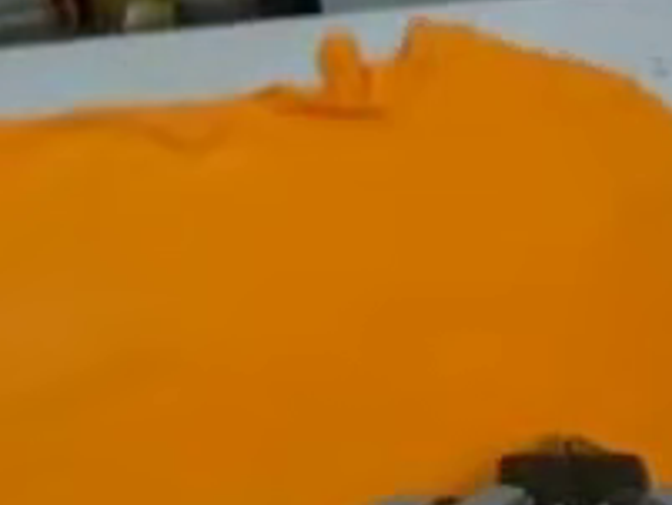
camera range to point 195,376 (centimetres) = 42
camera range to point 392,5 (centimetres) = 179
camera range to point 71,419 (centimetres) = 41
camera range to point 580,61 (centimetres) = 62
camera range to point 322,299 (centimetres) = 45
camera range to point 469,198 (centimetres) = 51
